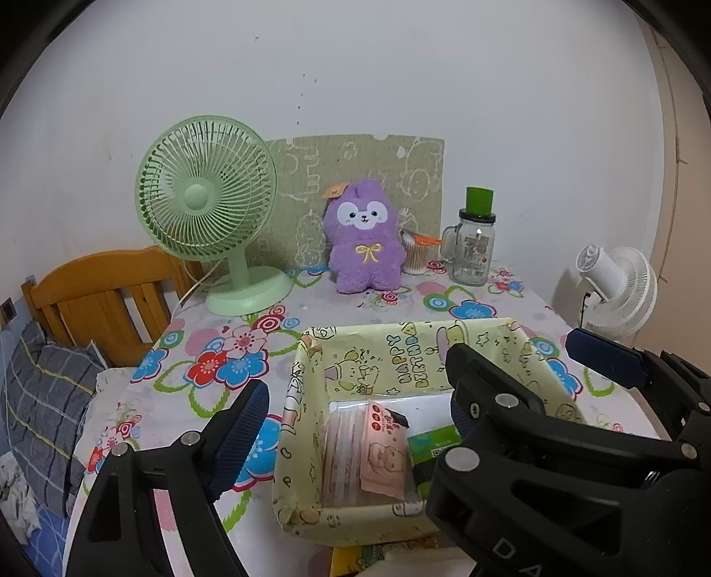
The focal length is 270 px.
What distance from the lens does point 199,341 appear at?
36.7cm

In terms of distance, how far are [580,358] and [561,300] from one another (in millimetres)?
816

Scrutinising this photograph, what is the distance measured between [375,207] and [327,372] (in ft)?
1.115

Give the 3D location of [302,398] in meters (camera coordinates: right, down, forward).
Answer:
(-0.037, 0.058, 0.172)

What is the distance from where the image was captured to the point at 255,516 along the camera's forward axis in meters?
0.165

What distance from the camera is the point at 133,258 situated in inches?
19.07

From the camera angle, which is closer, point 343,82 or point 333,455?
point 333,455

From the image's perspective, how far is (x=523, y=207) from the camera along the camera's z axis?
56.0 cm

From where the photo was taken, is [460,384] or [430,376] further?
[430,376]

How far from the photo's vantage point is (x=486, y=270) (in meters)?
0.477

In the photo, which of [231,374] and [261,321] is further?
[261,321]

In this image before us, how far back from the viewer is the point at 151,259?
0.491 metres

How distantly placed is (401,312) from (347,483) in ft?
0.941

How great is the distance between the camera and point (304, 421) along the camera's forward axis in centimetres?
16.5

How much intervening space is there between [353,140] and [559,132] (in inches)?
21.63

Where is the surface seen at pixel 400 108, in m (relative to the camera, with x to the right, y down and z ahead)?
(0.085, -0.404, 0.435)

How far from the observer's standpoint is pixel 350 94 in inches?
16.24

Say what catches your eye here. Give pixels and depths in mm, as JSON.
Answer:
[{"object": "purple plush toy", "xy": [362, 238], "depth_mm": 454}, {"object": "pink tissue pack", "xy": [384, 453], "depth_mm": 195}]
